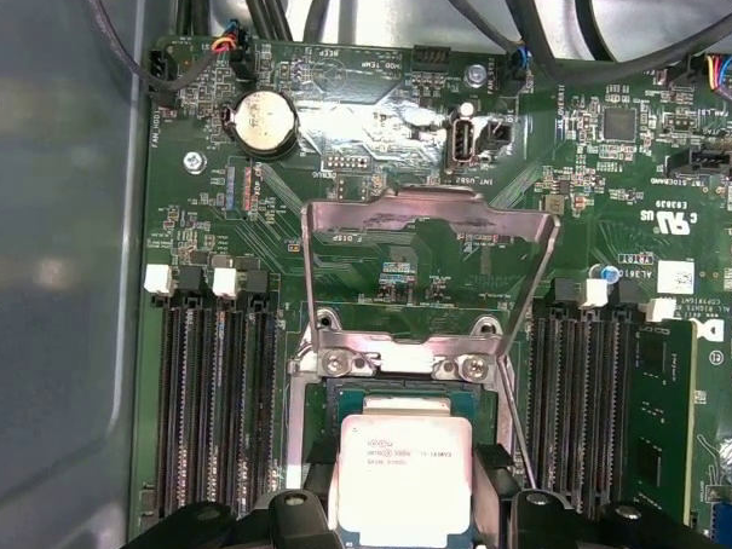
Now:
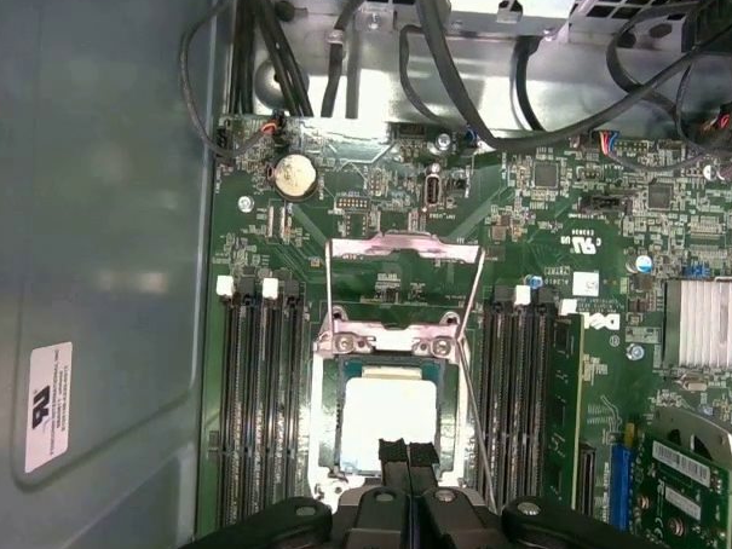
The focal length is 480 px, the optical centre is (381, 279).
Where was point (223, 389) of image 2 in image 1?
[160, 428]
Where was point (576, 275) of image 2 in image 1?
[662, 264]
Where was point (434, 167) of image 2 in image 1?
[465, 108]
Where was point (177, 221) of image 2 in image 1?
[76, 179]
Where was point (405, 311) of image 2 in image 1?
[423, 316]
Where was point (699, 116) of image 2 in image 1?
out of view
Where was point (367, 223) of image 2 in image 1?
[367, 190]
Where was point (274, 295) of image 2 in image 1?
[231, 292]
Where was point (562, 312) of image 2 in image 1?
[652, 317]
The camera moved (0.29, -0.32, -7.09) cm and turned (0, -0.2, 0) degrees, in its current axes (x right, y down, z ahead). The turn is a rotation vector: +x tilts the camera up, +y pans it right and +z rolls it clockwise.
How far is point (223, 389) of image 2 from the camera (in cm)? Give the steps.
In image 1: (160, 428)
Lens distortion: small
Corrected for the turn = (160, 428) rotated by (0, 0.2, 0) degrees = (162, 428)
Shift in x = 162 − 223 = -61 px
Pixels from centre = 162 − 381 = -219 px
Depth = (focal length × move right − pixels from centre × move ahead) / shift = (480 × 0.29 − (-219) × (-7.09)) / (-61) = (139.2 − 1552.71) / (-61) = -1413.51 / (-61) = 23.2 cm
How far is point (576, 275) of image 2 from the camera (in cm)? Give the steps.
In image 1: (662, 264)
Lens distortion: small
Corrected for the turn = (662, 264) rotated by (0, 0.2, 0) degrees = (664, 264)
Shift in x = 664 − 576 = 88 px
Pixels from centre = 664 − 381 = 283 px
Depth = (focal length × move right − pixels from centre × move ahead) / shift = (480 × 0.29 − 283 × (-7.09)) / 88 = (139.2 − (-2006.47)) / 88 = 2145.67 / 88 = 24.4 cm
